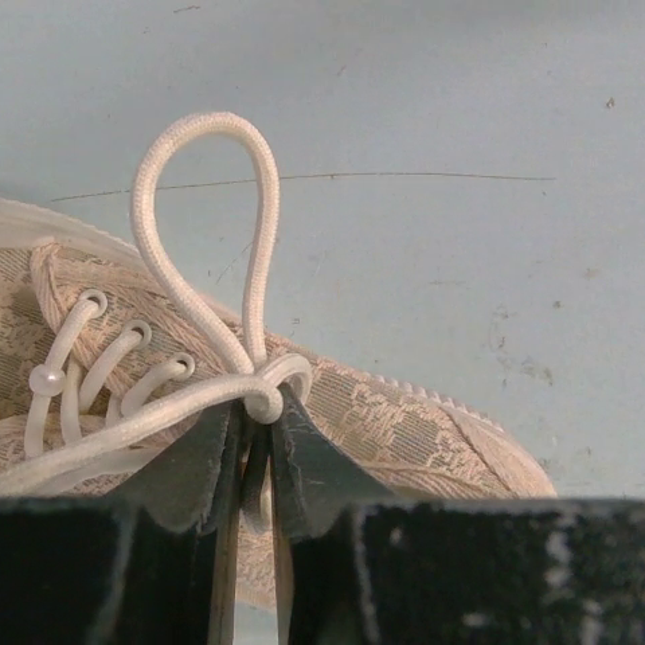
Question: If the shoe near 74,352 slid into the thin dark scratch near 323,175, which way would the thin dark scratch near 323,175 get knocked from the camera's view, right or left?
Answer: right

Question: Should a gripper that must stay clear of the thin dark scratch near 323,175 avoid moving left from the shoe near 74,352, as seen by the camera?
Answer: no

